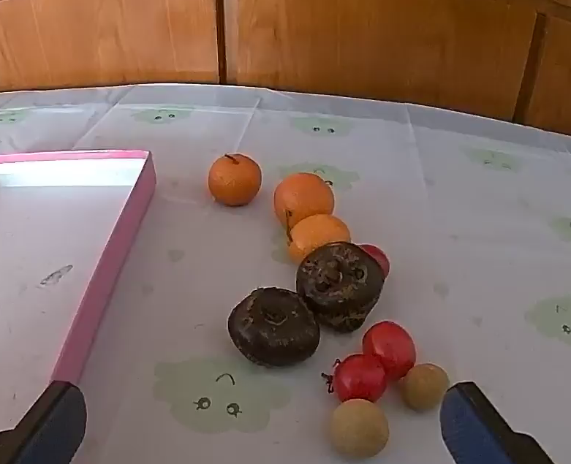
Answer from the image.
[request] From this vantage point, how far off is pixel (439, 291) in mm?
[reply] Pixel (439, 291) sits about 282 mm away.
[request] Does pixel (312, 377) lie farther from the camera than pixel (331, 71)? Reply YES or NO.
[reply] NO
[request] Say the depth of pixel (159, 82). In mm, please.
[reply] It's about 564 mm away.
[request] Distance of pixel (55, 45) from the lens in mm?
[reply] I'd estimate 534 mm.
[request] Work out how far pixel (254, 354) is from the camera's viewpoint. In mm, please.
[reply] I'd say 219 mm.
